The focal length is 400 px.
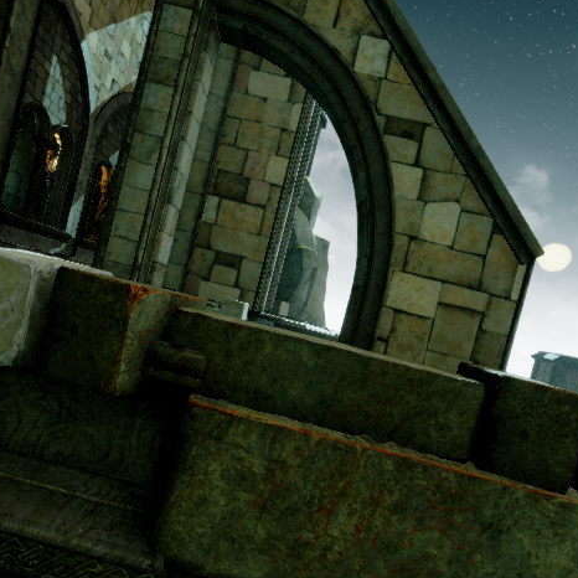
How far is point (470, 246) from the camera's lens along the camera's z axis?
5878 millimetres

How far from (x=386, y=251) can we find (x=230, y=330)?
450 centimetres

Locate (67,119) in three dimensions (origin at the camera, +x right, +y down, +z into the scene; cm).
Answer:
(-532, -402, 976)

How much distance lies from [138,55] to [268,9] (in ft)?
26.3

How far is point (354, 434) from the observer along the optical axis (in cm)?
179

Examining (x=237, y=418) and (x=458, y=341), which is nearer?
(x=237, y=418)

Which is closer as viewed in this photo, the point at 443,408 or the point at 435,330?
the point at 443,408

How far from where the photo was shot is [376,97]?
6.01 meters

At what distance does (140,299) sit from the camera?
163 centimetres

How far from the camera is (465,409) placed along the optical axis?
180 centimetres

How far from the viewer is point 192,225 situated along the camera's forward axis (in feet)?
33.2

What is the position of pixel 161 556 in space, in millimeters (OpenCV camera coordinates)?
(-559, 1181, 1642)

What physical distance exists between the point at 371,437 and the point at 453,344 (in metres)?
4.48

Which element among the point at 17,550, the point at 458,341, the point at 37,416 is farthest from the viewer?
the point at 458,341

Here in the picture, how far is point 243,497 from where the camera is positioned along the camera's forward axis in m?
1.67

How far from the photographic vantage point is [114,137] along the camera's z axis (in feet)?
39.5

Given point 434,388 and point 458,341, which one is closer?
point 434,388

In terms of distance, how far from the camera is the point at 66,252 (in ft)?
34.6

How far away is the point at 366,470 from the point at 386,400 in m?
0.32

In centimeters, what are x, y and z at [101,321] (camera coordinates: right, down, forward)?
(-76, 14, 158)

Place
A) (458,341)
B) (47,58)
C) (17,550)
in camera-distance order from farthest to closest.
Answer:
(47,58) → (458,341) → (17,550)

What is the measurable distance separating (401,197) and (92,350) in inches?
205

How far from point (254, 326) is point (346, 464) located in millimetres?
733
